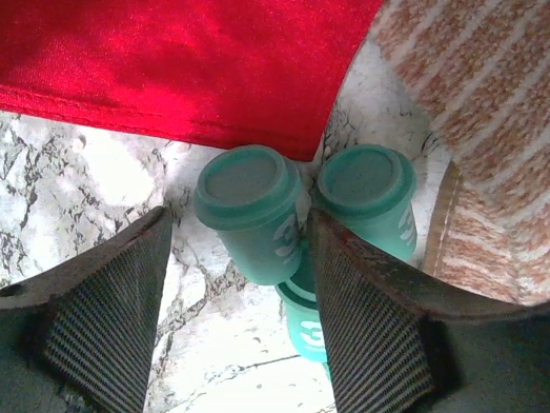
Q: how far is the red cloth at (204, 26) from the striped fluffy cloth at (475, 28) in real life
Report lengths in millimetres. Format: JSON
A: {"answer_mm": 88}
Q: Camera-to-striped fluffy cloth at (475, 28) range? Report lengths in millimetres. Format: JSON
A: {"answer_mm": 133}
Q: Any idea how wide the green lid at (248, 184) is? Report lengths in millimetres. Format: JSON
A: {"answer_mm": 34}
